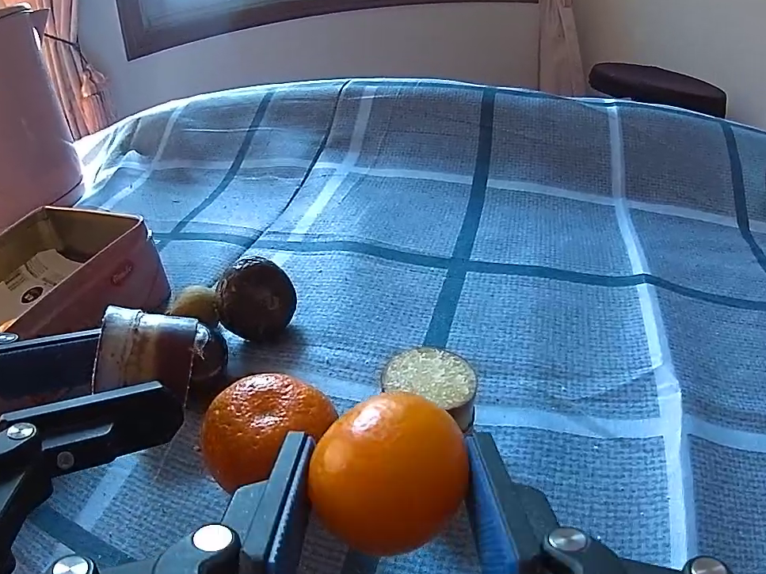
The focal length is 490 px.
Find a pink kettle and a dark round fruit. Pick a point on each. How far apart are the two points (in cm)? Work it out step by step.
Pink kettle: at (7, 133), depth ≈ 34.3 cm
Dark round fruit: at (258, 294), depth ≈ 22.3 cm
Offset across the image ≈ 35.3 cm
Depth offset = 34.3 - 22.3 = 12.0 cm
Distance = √(offset across the image² + depth offset²) = √(35.3² + 12.0²) = 37.3 cm
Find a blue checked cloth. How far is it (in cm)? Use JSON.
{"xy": [689, 394], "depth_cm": 17.4}
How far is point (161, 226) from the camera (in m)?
0.345
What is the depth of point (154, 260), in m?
0.254
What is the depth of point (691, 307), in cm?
22.3
